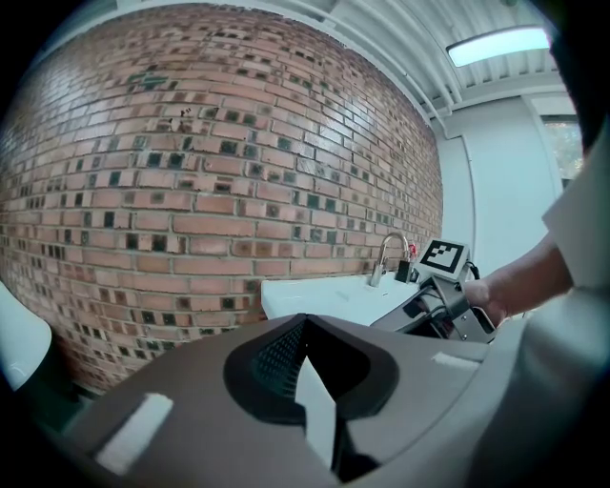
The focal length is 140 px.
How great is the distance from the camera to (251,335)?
72 mm

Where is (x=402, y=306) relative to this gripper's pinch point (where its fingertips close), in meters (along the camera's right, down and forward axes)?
(0.118, 0.028, 0.045)

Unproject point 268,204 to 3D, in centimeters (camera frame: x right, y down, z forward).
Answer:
(-11.5, -12.3, 43.9)

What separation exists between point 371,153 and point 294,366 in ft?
2.787

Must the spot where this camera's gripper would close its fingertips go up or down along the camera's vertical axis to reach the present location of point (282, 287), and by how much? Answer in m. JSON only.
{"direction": "down", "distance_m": 0.092}

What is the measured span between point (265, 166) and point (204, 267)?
1.194ft

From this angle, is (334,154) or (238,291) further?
(334,154)

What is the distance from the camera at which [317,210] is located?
52.1cm

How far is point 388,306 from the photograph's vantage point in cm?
47.4

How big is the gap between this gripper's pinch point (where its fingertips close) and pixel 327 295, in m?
0.404

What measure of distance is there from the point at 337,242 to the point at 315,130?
467 millimetres

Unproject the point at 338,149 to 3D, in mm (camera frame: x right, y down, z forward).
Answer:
(145, -401, 539)

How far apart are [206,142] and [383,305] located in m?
0.817

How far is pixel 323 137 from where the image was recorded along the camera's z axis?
502 millimetres

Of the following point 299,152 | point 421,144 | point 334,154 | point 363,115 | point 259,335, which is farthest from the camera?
point 421,144

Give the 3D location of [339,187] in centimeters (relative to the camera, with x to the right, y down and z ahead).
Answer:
(14.3, -23.0, 55.7)

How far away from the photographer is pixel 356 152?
0.586 meters

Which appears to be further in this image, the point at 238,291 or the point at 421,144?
the point at 421,144

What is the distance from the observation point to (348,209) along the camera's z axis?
0.587 meters

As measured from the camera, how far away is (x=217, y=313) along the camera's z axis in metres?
0.396

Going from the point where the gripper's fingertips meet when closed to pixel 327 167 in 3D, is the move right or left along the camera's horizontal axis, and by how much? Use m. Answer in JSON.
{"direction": "right", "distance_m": 0.081}

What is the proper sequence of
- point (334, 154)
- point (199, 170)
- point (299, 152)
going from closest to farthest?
point (199, 170) < point (299, 152) < point (334, 154)

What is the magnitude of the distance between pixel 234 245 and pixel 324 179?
15.64 inches

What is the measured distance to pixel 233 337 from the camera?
0.220ft

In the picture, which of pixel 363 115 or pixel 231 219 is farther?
pixel 363 115

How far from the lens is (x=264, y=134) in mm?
404

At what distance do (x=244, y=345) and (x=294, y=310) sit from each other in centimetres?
34.6
